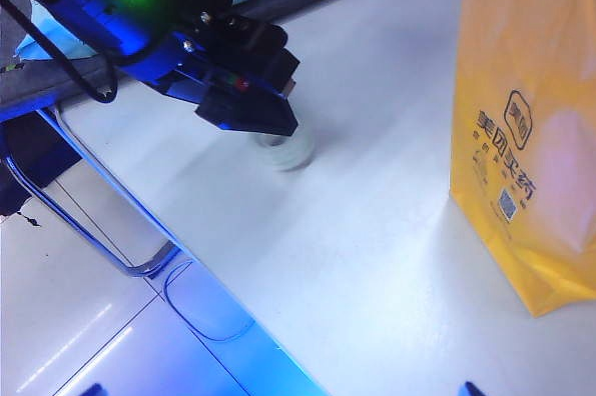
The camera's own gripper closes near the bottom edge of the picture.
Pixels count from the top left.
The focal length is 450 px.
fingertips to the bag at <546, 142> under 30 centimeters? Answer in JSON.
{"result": true}
